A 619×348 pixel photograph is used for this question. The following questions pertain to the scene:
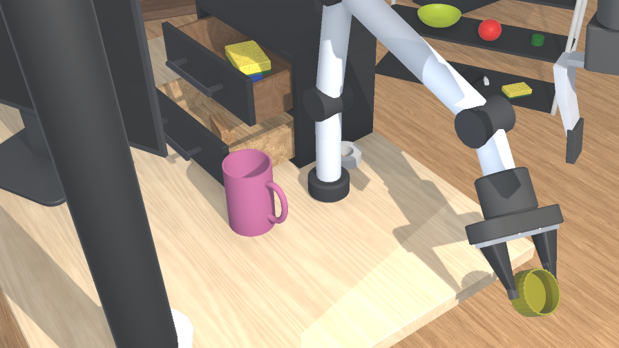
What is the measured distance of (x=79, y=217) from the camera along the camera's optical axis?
58.9 centimetres

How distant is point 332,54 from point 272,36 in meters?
0.21

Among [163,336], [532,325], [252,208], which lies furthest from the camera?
[532,325]

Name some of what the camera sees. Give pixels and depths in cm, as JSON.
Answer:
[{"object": "block", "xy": [222, 128], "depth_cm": 121.7}, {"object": "mug", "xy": [251, 192], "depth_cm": 101.9}, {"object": "sponge", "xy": [248, 58], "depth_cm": 123.1}, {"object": "cap", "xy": [536, 293], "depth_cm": 86.6}]

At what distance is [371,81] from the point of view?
3.987ft

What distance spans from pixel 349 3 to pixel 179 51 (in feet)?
1.38

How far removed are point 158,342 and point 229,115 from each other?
67.9 cm

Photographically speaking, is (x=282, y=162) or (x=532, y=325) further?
(x=532, y=325)

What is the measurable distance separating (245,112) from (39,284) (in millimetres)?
400

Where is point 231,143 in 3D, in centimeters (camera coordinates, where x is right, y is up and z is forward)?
(-13.9, 5.4, 123.4)

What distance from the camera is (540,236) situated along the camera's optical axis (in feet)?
2.86

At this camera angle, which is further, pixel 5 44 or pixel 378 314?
pixel 5 44

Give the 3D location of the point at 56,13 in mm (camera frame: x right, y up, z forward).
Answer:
(-173, 110, 473)

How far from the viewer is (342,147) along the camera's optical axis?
1.23m

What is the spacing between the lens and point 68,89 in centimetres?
50.7

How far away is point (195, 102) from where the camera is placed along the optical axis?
134.0cm

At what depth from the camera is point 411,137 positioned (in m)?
2.39

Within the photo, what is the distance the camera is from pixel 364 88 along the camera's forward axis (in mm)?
1212
